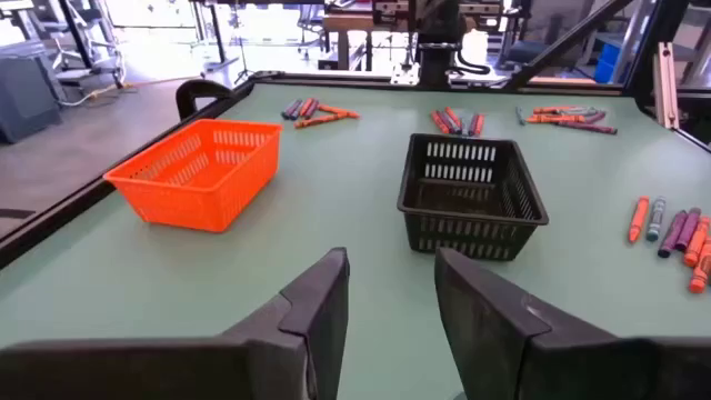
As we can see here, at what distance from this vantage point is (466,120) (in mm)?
642

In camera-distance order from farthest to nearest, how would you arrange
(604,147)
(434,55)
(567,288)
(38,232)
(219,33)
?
(219,33), (434,55), (604,147), (38,232), (567,288)

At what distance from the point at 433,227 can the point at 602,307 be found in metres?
0.16

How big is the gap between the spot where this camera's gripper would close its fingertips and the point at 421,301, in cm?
20.7

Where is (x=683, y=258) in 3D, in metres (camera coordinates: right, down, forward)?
(0.310, 0.054, 0.340)

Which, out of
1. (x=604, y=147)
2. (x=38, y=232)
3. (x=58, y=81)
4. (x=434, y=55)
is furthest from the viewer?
(x=58, y=81)

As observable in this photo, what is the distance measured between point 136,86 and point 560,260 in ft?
12.79

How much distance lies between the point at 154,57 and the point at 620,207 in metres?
4.08

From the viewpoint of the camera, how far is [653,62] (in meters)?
0.61

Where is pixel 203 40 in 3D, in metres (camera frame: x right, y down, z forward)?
(-1.440, -1.496, 3.312)

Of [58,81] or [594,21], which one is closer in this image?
[594,21]

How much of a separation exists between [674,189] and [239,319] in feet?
1.73

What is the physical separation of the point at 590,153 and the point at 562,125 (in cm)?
11.1

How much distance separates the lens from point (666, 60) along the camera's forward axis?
0.59 m

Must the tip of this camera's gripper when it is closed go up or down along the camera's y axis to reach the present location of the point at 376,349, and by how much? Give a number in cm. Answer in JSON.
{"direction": "down", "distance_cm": 8.9}

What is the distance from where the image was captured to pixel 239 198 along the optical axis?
39.0 cm

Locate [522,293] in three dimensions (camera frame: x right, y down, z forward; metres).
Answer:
(0.034, 0.019, 0.074)

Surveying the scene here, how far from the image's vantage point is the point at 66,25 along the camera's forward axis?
298.1 centimetres

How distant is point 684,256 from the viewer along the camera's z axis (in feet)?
1.12

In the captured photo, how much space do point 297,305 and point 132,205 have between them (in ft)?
1.21

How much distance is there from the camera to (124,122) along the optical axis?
2.56 meters

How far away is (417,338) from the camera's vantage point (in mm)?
272

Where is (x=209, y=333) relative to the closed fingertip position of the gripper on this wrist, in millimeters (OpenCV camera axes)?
(-125, 82, 165)

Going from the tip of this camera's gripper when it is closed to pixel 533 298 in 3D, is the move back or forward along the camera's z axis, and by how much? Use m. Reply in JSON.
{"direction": "back", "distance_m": 0.036}

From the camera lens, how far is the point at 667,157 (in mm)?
523

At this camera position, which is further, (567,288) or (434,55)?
(434,55)
